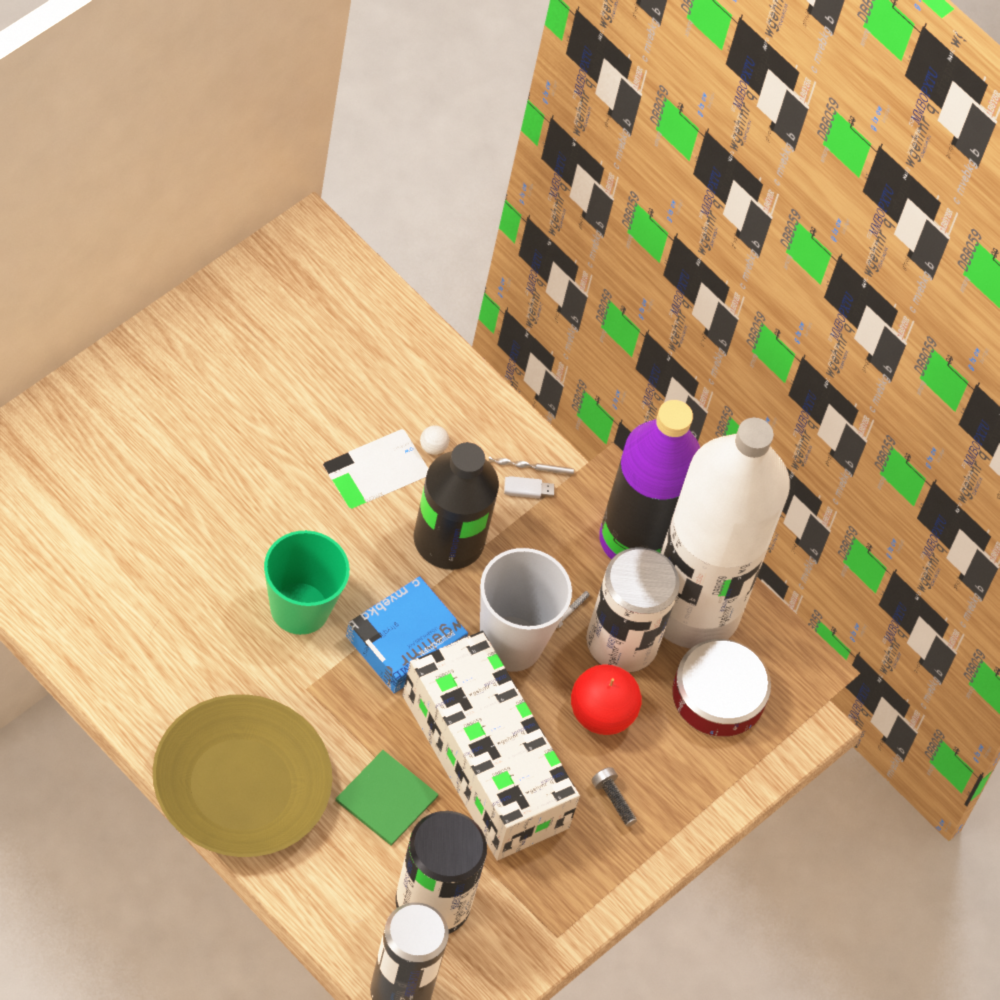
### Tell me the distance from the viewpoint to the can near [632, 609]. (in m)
3.42 metres

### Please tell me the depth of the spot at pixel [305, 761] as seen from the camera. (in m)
3.43 metres

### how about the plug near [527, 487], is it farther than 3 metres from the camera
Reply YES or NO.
YES

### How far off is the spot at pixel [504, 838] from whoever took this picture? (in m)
3.38 metres

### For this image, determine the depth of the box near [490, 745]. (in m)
3.39 metres

